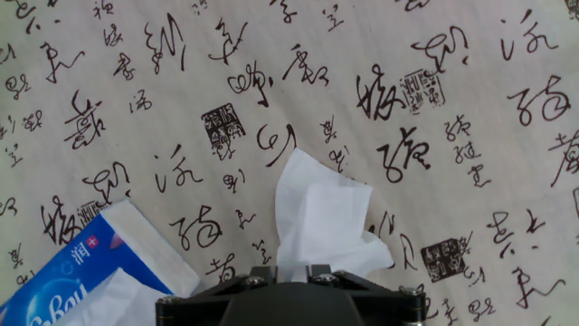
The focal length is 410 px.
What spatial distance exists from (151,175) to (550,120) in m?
0.32

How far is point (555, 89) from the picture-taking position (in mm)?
307

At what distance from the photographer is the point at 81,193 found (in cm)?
34.9

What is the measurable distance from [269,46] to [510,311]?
0.930 feet

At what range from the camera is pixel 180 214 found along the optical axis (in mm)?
343

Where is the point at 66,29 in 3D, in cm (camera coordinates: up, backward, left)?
(11.3, -33.3, 18.4)

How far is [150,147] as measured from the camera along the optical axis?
339 mm

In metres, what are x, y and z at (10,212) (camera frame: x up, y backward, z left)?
(-0.038, -0.357, 0.247)

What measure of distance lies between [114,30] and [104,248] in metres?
0.17

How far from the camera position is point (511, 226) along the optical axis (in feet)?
1.05

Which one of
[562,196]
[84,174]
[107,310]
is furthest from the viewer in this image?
[84,174]

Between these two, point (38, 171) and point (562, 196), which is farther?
point (38, 171)

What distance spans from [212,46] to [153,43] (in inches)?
1.89

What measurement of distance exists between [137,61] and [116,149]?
0.246ft

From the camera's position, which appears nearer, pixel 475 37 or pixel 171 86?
pixel 475 37

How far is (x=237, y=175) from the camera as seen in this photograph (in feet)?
1.10

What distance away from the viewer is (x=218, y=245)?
1.125ft

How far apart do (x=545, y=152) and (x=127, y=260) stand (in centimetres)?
32.4

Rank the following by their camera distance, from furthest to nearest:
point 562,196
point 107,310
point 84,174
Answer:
point 84,174
point 562,196
point 107,310

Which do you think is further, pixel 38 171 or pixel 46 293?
pixel 38 171

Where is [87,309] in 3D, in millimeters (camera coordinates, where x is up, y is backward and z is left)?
(-101, -296, 149)

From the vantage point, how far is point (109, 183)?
34.5 centimetres

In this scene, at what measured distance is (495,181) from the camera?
0.32 meters
